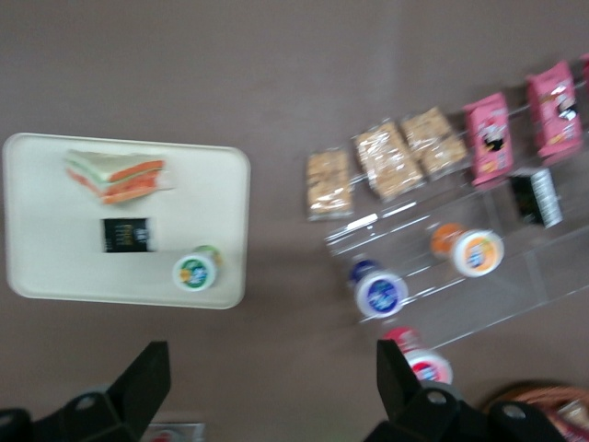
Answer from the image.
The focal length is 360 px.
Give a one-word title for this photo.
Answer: Snacks
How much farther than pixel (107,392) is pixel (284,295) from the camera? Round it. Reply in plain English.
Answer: Roughly 0.50 metres.
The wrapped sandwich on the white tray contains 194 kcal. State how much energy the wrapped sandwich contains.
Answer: 194 kcal
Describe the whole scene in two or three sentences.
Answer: A gripper's two black fingers reach in from the bottom of the view over a gray-brown surface. On the left, a white tray holds a wrapped sandwich, a small black packet and a round container with a green label. On the right, a clear organizer and the area around it hold packaged snacks, pink packets, a black-and-white box and small containers with colored labels, with part of a woven basket in the lower right corner.
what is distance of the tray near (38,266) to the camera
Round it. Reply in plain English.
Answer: Maybe 0.58 metres.
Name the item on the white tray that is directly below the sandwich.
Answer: a small black packet
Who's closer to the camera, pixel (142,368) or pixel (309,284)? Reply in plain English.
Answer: It looks like pixel (142,368) is nearer.
